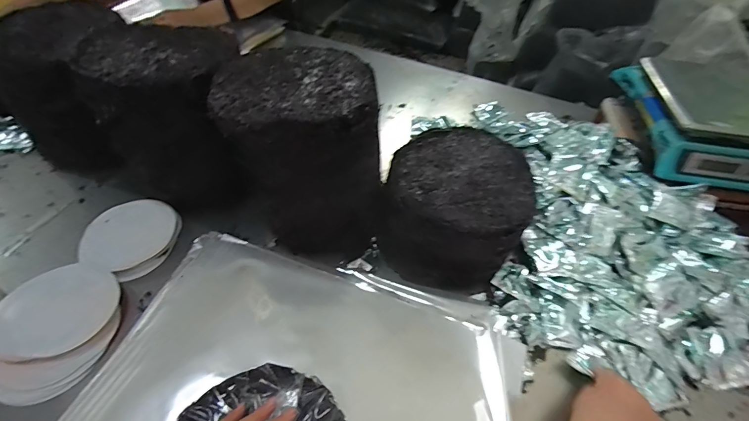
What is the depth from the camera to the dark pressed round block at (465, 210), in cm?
56.4
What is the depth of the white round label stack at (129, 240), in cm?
58.4
